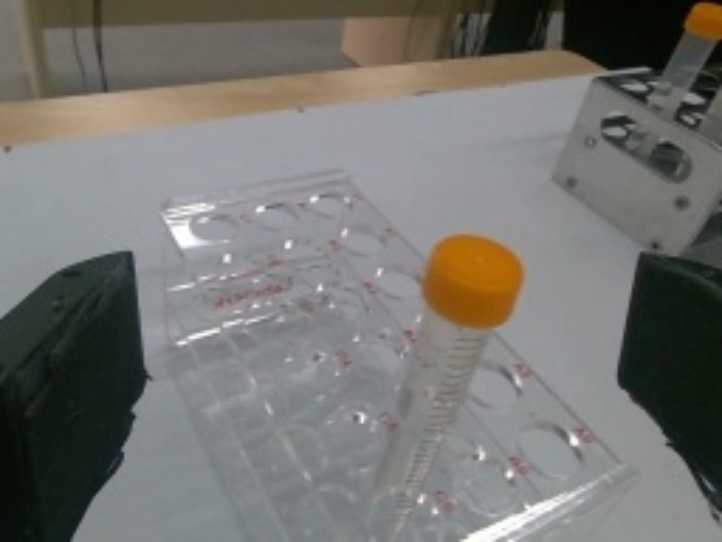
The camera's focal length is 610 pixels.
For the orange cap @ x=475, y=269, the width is 0.018 metres.
